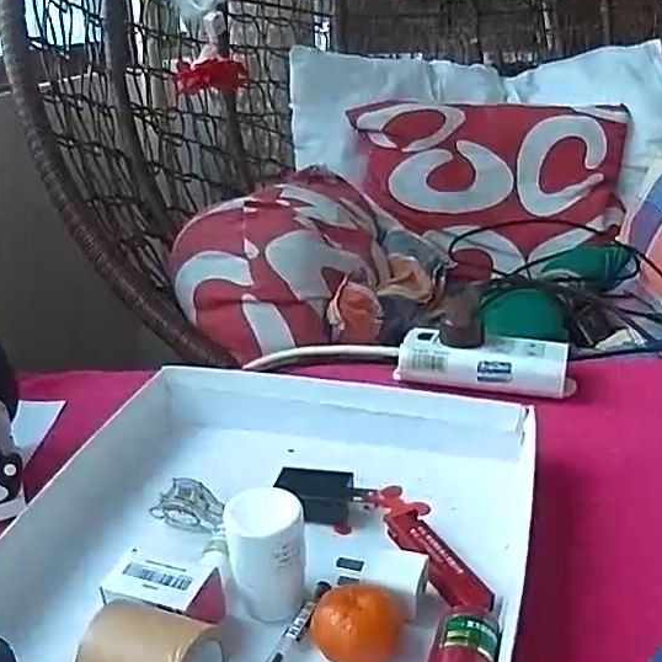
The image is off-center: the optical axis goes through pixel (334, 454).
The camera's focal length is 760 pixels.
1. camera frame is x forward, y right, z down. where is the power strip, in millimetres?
(532, 109, -55)
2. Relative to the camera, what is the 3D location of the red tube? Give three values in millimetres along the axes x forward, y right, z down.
(299, 54, 91)
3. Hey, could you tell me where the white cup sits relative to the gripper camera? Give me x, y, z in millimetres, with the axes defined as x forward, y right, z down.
(329, -28, 44)
